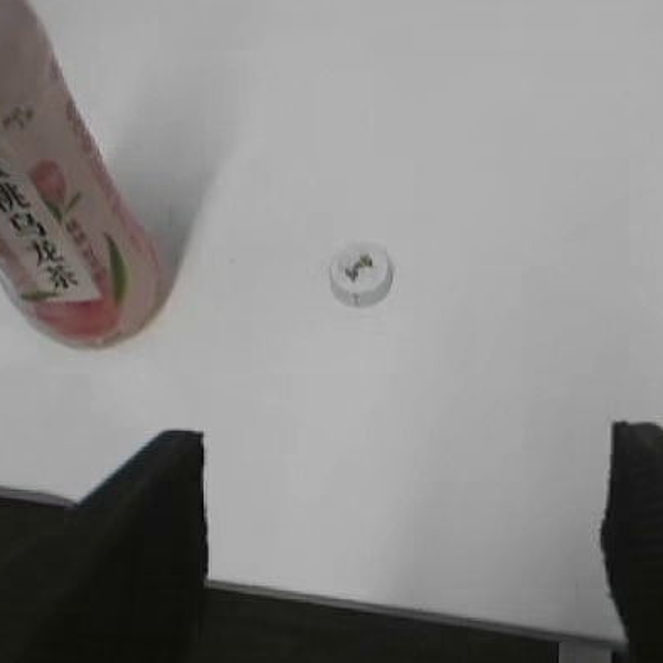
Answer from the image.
(1) What's the camera's distance to the cap? (Unit: centimeters) No need to be exact. Format: JSON
Solution: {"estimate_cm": 40}
(2) Sideways distance, fingertips to the cap? (Unit: centimeters) No need to be exact. Format: JSON Count right as positive.
Solution: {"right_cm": -2}
